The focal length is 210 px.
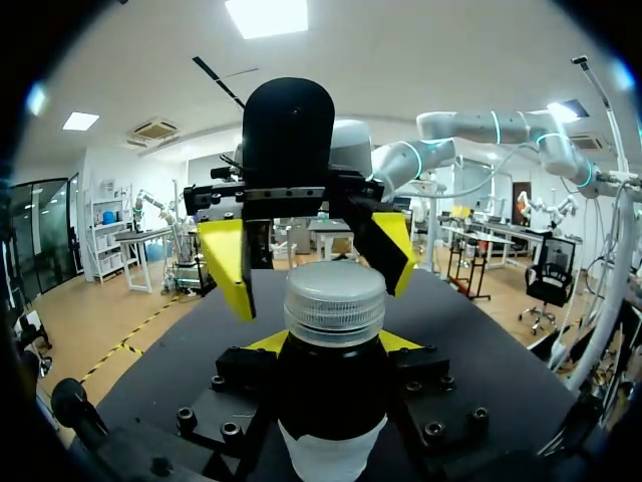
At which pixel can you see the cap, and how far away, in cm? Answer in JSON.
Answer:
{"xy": [335, 300], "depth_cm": 7.6}

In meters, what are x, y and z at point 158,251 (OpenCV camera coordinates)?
(-3.601, 0.080, 3.492)

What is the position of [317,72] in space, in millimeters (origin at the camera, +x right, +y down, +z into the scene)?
(-112, -1916, 1744)

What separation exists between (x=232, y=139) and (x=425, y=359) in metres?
4.357

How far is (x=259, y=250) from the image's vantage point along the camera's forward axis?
1657mm

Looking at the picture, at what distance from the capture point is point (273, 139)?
0.473 ft

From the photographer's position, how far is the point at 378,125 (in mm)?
3125

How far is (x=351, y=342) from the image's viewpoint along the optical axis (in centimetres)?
7.8

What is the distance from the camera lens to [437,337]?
0.336 metres

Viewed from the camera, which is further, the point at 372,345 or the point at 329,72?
the point at 329,72

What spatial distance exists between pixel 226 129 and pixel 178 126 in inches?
35.91

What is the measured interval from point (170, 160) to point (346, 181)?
18.433 ft

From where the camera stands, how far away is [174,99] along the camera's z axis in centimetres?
170.7

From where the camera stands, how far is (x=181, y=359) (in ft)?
0.839

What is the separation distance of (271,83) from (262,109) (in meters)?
0.023

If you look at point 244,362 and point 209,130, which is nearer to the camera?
point 244,362

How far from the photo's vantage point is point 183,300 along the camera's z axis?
2.017 meters

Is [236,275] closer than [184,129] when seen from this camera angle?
Yes
